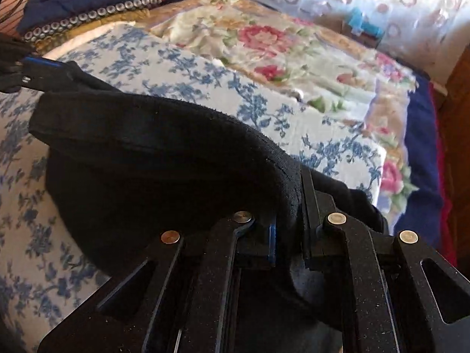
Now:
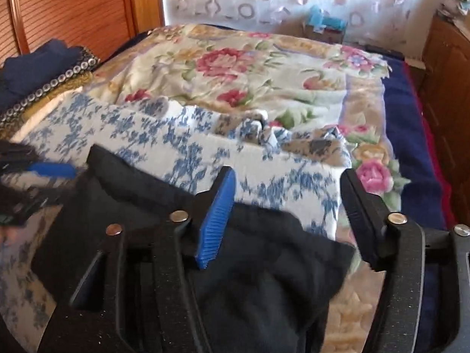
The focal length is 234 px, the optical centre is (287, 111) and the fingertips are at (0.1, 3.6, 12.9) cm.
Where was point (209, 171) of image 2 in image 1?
[273, 121]
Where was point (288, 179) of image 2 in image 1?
[343, 144]
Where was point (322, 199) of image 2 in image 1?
[369, 167]
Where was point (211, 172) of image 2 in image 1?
[276, 123]
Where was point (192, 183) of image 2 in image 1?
[257, 129]
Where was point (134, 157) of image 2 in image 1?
[195, 94]
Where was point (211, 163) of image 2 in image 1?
[275, 115]
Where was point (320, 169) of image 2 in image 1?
[369, 143]
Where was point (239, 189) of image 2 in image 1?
[301, 143]
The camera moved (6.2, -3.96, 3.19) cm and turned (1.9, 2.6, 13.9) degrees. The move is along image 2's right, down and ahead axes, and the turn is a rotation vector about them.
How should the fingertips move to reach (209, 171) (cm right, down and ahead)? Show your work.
Match in image 1: (273, 121)
Lens distortion: too large to triangulate
Depth ~ 24.1 cm
Right of the camera ~ -8.6 cm
Down from the camera ~ 6.6 cm
Offset = (right, down, depth) - fingertips = (-8.6, 6.6, 24.1) - (0.1, 3.6, 12.9) = (-8.7, 3.0, 11.2) cm
Would closing now pinch that exact spot? no
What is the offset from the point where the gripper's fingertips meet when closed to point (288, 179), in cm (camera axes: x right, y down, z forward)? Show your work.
Match in image 1: (343, 144)
Lens distortion: small
Corrected for the turn = (343, 144) rotated by (-1.9, -2.6, -13.9) degrees = (339, 138)
Disparity in x = 339 - 288 = 51 px
Pixels from centre = 339 - 287 = 52 px
Depth = (focal length * move right - pixels from centre * move ahead) / disparity = (234 * 6.2 - 52 * 3.19) / 51 = (1450.8 - 165.88) / 51 = 1284.92 / 51 = 25.2 cm
Right of the camera ~ 0.1 cm
Down from the camera ~ 7.5 cm
Offset = (right, down, depth) - fingertips = (0.1, 7.5, 25.2) - (0.1, 3.6, 12.9) = (0.0, 3.9, 12.3) cm
Would closing now pinch that exact spot? no
